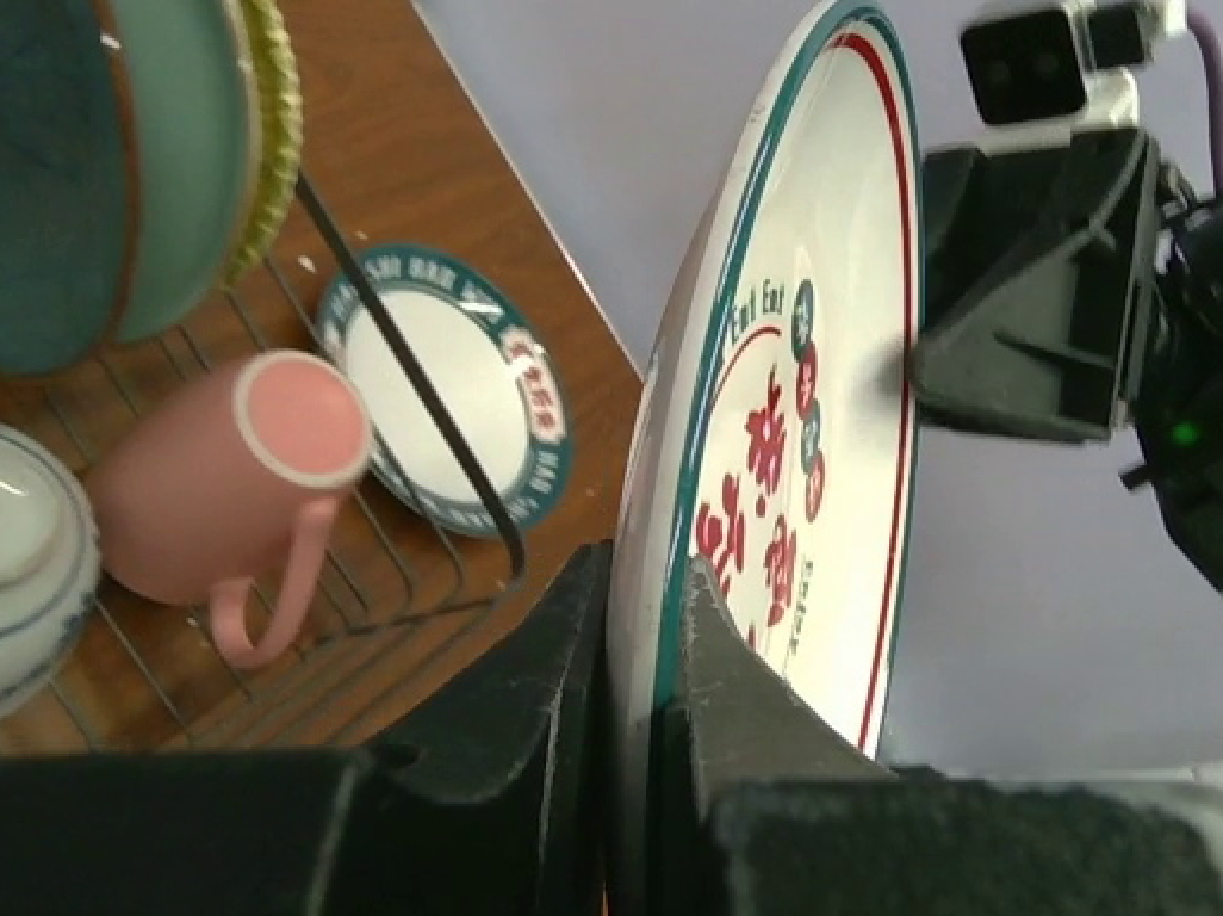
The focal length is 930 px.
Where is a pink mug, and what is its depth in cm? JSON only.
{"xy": [232, 483], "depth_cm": 33.5}
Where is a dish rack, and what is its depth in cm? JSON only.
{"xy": [146, 685], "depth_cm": 38.6}
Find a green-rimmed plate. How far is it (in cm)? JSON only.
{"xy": [480, 351], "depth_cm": 63.9}
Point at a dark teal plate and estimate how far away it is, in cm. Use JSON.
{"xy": [20, 77], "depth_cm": 29.7}
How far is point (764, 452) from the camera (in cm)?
19.4
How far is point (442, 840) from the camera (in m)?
0.041
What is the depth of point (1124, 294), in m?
0.287
